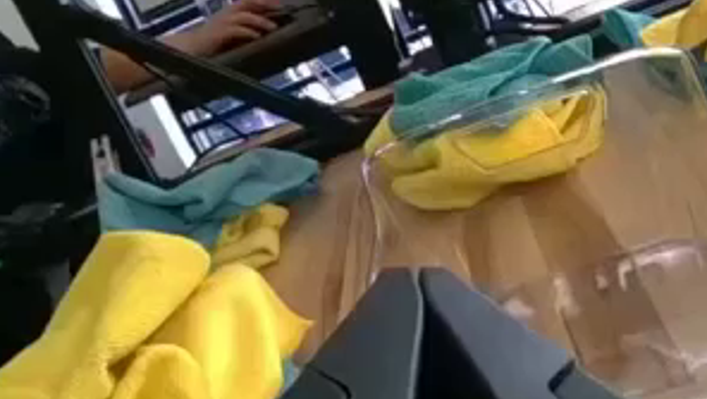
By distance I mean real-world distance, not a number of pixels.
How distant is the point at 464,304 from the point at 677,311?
1.080 ft

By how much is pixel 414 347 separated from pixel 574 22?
714mm

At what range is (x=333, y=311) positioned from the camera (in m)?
0.52

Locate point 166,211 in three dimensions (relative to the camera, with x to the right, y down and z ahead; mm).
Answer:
(-158, 10, 661)

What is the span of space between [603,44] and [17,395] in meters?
0.58

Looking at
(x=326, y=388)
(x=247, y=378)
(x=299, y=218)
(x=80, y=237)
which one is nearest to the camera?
(x=326, y=388)

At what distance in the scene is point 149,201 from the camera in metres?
0.67

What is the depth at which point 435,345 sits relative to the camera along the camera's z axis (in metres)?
0.09

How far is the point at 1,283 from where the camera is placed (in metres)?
0.92

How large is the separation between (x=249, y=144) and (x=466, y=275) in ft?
1.55

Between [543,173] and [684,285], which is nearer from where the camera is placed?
[684,285]

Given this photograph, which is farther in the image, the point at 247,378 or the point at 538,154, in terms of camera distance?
the point at 538,154

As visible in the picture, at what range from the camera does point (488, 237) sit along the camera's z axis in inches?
20.48

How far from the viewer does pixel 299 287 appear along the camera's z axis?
564 mm

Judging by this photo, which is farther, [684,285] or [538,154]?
[538,154]

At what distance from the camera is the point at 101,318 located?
378 millimetres

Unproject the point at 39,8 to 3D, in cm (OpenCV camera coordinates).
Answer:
(-30.5, -18.6, 74.9)

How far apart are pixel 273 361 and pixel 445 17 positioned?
1.326 ft

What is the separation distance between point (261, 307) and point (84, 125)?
17.94 inches

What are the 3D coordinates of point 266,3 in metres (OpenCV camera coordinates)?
(-0.147, -0.331, 1.311)

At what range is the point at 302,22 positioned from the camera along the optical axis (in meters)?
1.26

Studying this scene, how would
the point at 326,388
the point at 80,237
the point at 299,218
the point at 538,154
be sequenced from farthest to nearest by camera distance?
the point at 80,237
the point at 299,218
the point at 538,154
the point at 326,388

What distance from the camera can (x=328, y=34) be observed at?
1246mm
